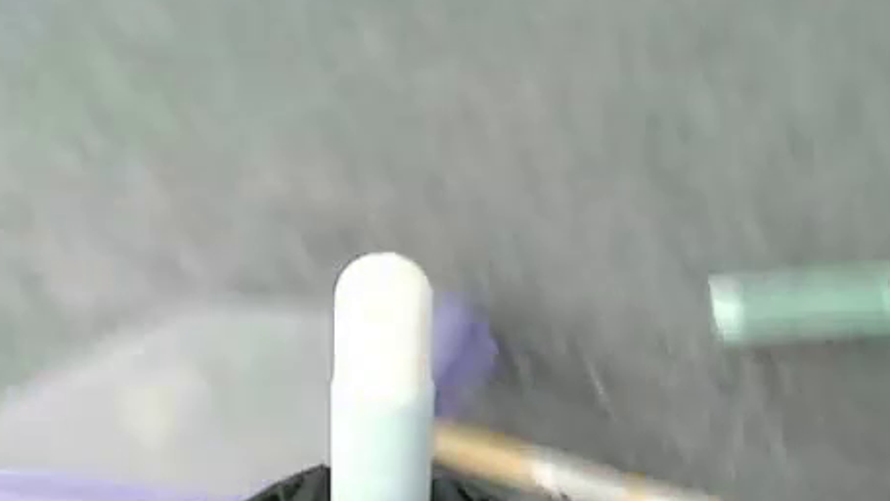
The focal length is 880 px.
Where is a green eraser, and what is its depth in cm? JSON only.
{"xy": [820, 304], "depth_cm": 32.7}
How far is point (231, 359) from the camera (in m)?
0.374
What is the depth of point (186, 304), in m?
0.396
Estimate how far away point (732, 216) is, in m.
0.348
